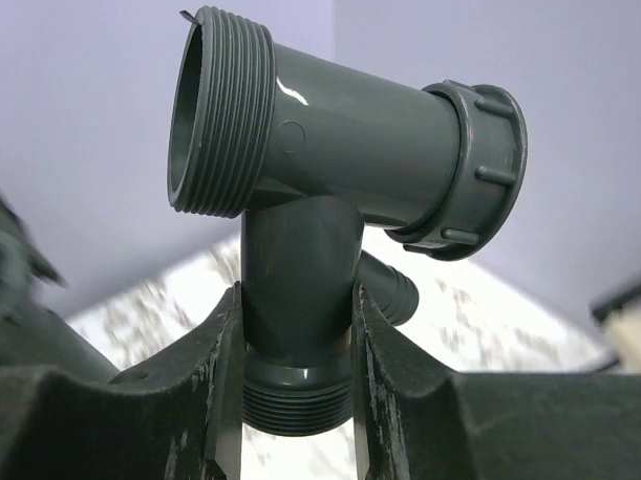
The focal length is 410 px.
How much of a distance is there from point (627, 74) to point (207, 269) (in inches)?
28.23

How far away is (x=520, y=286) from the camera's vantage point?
0.743 m

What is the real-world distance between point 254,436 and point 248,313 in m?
0.491

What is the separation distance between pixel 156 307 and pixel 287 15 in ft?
1.851

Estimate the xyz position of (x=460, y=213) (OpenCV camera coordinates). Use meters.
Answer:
(0.046, -0.009, 0.136)

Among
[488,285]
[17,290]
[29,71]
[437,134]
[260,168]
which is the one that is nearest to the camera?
[260,168]

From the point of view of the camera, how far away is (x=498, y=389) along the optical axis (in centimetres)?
3.4

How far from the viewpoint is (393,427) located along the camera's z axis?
0.060 meters

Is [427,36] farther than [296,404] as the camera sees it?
Yes

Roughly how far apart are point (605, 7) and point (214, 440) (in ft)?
2.085

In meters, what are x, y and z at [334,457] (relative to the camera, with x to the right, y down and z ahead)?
(0.018, 0.285, 0.532)

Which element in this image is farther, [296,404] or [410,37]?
[410,37]

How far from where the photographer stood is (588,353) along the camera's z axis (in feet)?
2.141

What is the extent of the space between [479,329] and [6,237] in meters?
0.669

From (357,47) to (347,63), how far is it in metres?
0.041

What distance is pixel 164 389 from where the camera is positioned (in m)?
0.059

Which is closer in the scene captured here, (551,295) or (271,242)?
(271,242)

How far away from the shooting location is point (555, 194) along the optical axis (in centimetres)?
62.8

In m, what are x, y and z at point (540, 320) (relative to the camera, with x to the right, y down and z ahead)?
(0.381, 0.139, 0.706)

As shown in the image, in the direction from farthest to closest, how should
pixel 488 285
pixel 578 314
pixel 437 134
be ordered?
pixel 488 285 → pixel 578 314 → pixel 437 134

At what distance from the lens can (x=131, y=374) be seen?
2.97 inches

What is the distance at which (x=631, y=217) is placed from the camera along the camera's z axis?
1.840 ft

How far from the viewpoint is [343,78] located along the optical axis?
0.119 meters
